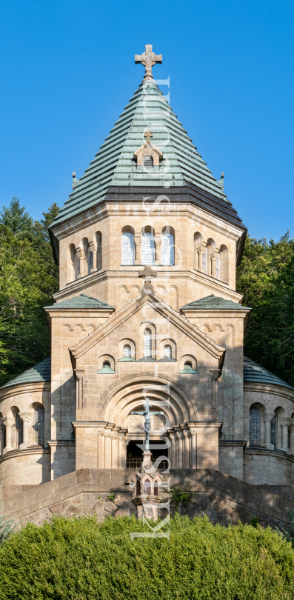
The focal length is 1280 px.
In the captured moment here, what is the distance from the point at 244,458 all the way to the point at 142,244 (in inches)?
370

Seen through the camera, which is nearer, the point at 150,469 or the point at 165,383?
the point at 150,469

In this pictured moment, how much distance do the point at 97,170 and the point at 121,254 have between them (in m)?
5.48

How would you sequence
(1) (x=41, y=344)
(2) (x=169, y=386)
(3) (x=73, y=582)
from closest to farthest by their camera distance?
(3) (x=73, y=582), (2) (x=169, y=386), (1) (x=41, y=344)

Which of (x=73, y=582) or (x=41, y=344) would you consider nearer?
(x=73, y=582)

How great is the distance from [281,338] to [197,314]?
837 centimetres

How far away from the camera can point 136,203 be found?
50.8 metres

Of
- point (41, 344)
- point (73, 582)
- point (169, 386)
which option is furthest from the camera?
point (41, 344)

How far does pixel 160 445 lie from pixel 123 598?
42.7 ft

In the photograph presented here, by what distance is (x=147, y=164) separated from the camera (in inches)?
2068

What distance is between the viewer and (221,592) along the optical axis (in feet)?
108

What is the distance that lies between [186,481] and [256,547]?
5658 millimetres

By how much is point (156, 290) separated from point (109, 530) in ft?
51.4

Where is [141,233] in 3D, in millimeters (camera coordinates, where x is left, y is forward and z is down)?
(205, 50719, -2618)

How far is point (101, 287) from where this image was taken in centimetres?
5034

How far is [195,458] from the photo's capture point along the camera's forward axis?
43312mm

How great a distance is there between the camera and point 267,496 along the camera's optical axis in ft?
131

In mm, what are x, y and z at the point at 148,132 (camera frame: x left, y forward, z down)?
(-60, 52344, -6807)

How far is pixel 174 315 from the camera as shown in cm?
4541

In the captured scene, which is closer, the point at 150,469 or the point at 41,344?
the point at 150,469

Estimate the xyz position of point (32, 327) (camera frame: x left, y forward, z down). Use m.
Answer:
(5.45, 61.31, 1.29)

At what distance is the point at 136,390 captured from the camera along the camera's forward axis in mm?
44781

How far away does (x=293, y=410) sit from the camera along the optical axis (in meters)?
51.2
